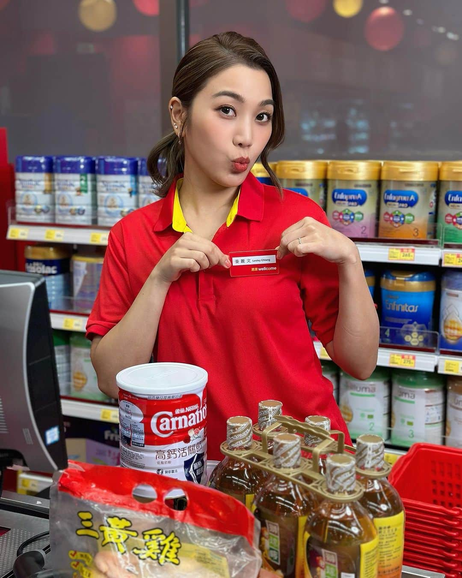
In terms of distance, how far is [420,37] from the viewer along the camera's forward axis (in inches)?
123

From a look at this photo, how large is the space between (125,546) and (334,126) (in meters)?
2.88

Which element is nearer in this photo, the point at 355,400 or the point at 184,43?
the point at 355,400

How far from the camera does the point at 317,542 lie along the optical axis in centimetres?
73

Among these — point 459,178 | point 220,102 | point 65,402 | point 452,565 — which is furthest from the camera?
point 65,402

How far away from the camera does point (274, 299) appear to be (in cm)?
133

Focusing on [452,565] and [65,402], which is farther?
[65,402]

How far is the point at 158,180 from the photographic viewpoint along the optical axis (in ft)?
5.26

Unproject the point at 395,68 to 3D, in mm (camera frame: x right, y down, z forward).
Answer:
(812, -1084, 3172)

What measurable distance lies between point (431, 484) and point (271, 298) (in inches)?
22.2

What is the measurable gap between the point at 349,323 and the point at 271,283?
180mm

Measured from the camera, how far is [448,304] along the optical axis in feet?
7.91

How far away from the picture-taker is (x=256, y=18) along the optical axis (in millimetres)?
3525

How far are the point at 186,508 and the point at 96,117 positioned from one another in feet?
11.8

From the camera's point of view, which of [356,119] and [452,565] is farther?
[356,119]

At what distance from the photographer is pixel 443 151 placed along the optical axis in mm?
3104

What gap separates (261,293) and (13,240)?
7.97ft

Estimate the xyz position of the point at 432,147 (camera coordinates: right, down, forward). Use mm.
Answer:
(976, -687, 3121)

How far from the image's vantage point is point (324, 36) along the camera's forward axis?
336cm

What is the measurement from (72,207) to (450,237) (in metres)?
1.65

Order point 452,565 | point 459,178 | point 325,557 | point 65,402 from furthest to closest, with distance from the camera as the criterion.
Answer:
point 65,402
point 459,178
point 452,565
point 325,557

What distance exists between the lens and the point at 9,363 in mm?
901

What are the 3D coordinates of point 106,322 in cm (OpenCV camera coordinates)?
(-27, 7, 141)
